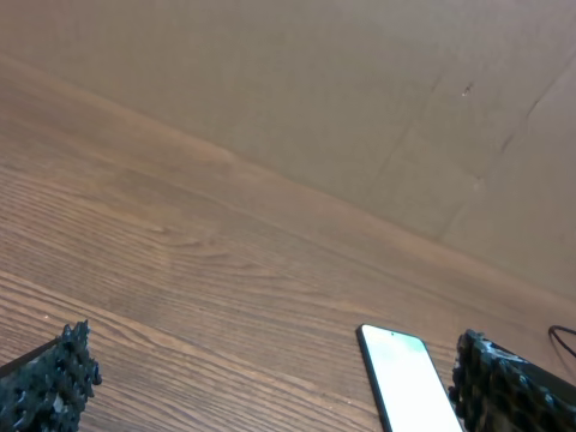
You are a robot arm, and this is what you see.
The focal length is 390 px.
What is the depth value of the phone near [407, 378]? 35.1 centimeters.
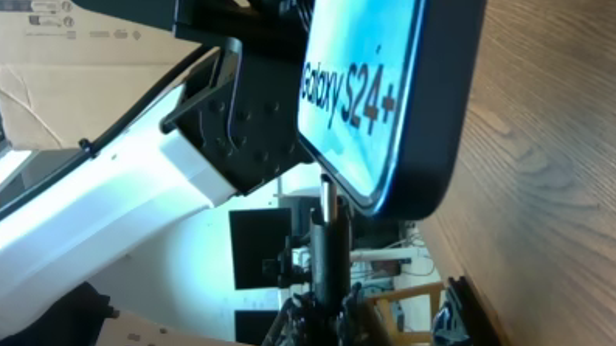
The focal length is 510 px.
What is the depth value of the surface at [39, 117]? 90.3 centimeters.
